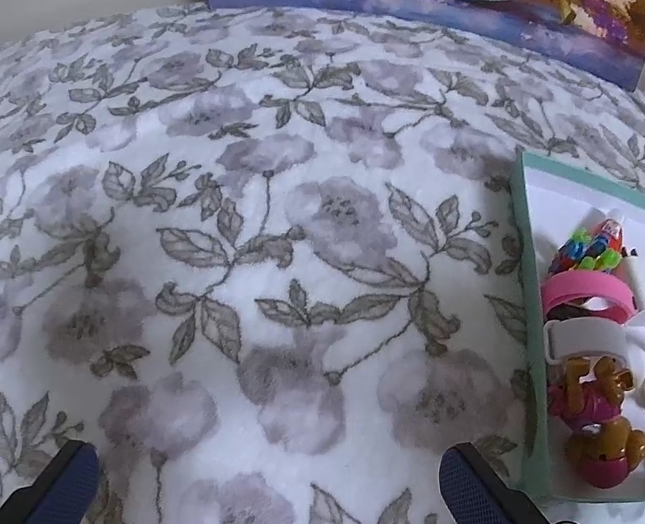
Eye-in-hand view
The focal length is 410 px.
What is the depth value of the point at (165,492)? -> About 16.8 cm
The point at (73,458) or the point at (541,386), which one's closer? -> The point at (73,458)
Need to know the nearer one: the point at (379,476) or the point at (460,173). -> The point at (379,476)
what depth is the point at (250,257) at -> About 24.5 cm
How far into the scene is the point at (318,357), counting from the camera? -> About 21.3 cm
